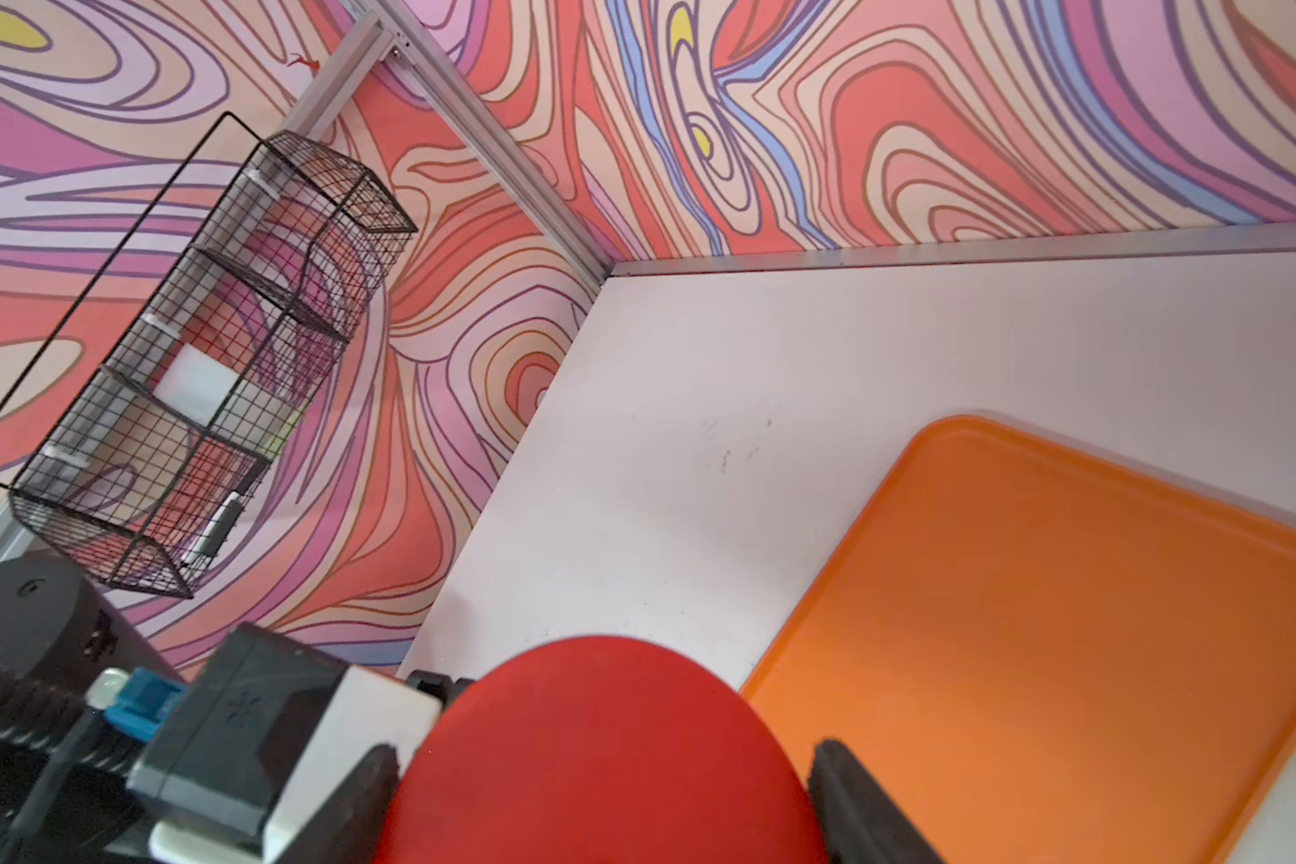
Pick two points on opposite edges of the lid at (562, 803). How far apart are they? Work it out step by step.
Real span ~ 5.6 cm
Edge pixels: (392, 803), (810, 803)
Span in pixels = 810 - 392 = 418 px
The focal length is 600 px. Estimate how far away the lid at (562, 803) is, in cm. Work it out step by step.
Distance from the camera = focal length * real span / span in pixels = 600 * 5.6 / 418 = 8.0 cm
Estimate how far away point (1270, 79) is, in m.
0.35
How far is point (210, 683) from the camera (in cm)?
11.5
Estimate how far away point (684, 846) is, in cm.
7.6
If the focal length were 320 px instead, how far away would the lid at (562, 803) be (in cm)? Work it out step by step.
Distance from the camera = focal length * real span / span in pixels = 320 * 5.6 / 418 = 4.3 cm
